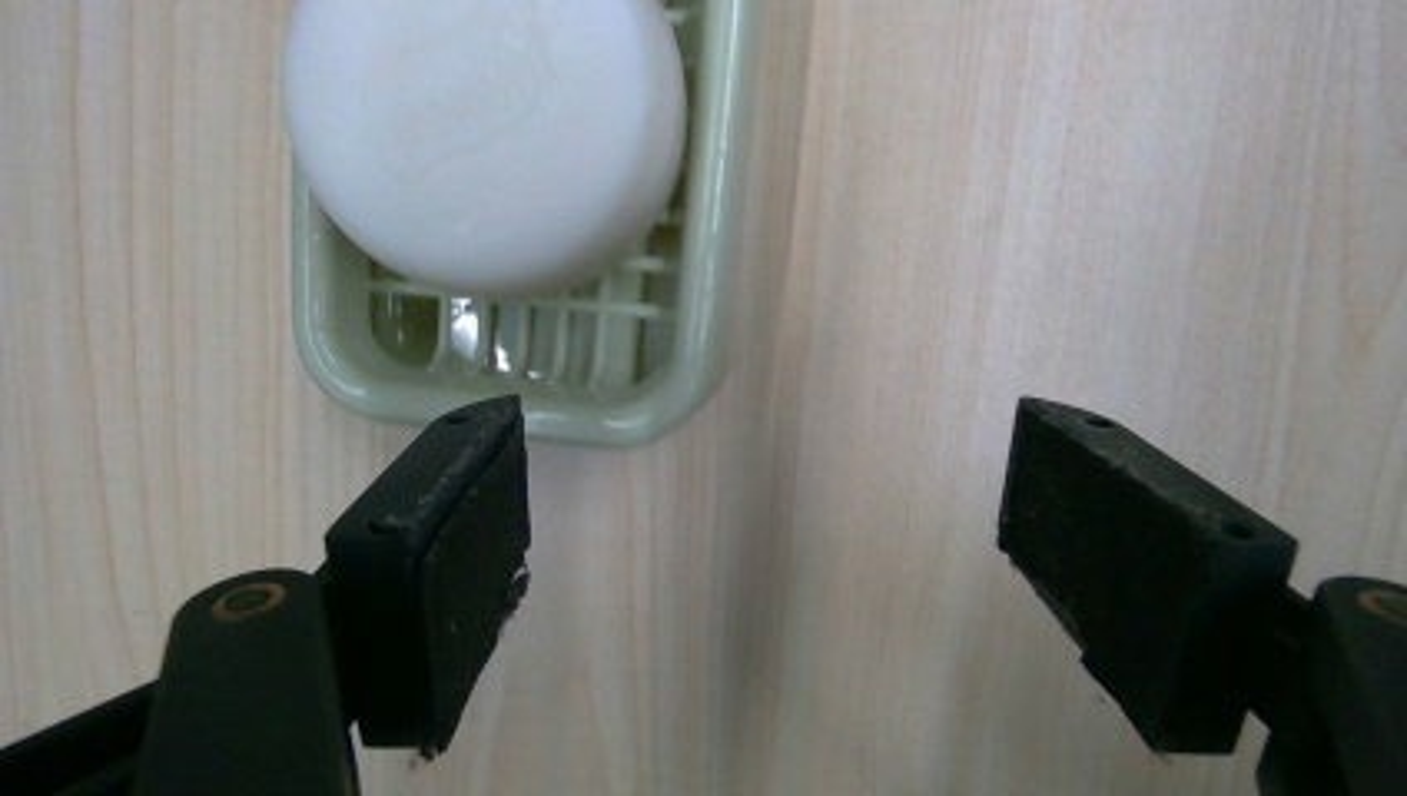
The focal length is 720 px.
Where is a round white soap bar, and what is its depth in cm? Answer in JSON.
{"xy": [486, 111], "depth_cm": 11.3}
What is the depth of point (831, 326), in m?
0.166
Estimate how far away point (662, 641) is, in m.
0.181
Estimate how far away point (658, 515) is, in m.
0.176
